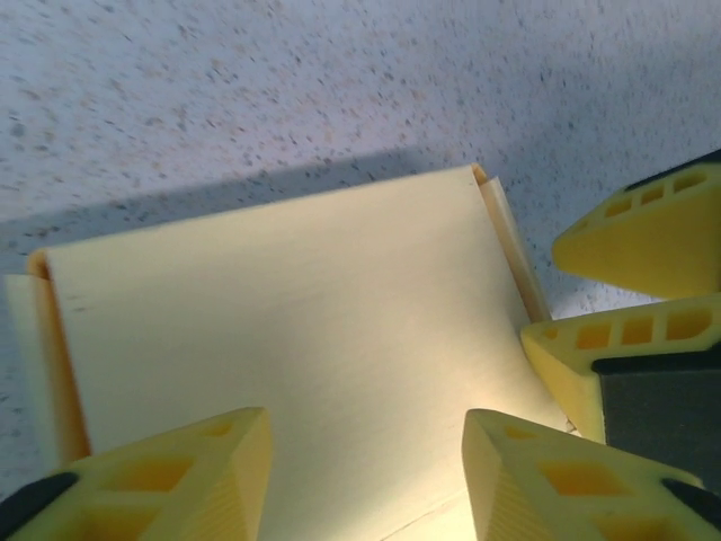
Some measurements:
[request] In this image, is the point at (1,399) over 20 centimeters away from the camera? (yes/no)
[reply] no
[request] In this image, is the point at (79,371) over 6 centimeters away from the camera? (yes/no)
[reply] yes
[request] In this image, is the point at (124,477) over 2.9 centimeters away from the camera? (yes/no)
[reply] yes
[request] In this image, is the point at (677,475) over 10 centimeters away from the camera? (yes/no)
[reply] no
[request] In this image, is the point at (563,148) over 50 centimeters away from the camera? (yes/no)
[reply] no
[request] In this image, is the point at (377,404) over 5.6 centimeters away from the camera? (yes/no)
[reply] yes
